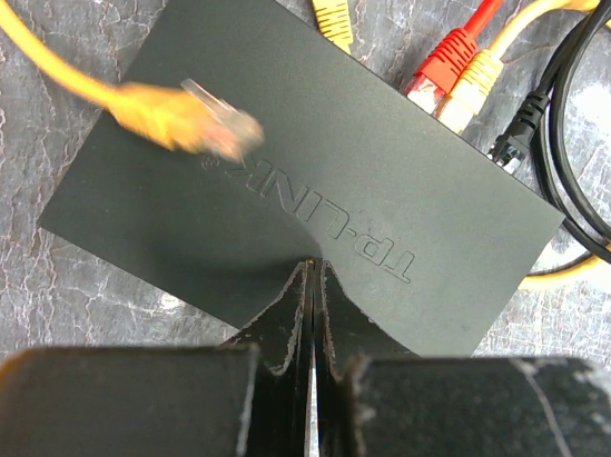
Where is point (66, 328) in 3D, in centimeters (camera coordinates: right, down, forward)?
(-9.0, 3.8, 16.7)

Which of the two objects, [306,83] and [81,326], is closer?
[306,83]

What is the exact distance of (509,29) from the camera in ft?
0.554

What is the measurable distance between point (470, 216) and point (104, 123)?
0.128 m

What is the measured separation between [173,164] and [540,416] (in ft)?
0.421

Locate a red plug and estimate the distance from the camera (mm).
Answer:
(444, 60), 153 mm

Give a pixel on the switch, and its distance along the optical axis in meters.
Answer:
[324,194], 0.148 meters

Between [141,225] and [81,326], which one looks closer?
[141,225]

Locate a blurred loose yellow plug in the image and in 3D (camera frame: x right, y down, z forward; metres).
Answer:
(185, 121), at (-0.037, -0.033, 0.135)

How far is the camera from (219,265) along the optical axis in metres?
0.148

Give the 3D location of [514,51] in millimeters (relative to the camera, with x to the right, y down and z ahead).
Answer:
(93, -78, 187)

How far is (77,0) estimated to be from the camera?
6.01 inches

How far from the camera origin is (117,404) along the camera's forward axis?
3.2 centimetres

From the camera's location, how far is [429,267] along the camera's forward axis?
159 mm

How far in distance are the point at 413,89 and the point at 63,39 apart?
0.411 ft

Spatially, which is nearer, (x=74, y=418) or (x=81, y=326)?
(x=74, y=418)

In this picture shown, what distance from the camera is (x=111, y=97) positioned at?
0.436ft

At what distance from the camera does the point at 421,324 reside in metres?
0.163

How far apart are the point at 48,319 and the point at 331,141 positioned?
124 mm

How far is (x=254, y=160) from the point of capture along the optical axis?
14.3 centimetres
